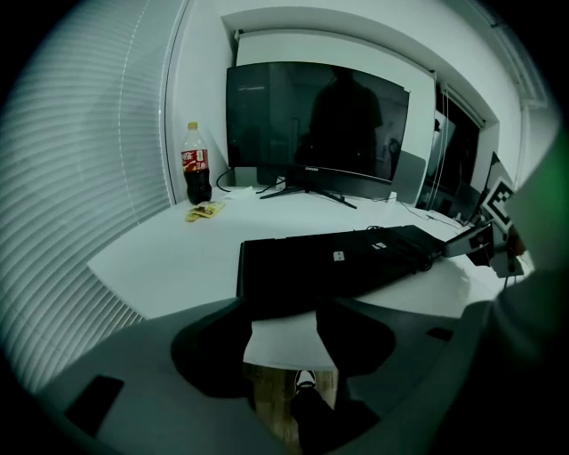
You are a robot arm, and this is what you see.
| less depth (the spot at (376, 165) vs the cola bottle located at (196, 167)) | the cola bottle located at (196, 167) |
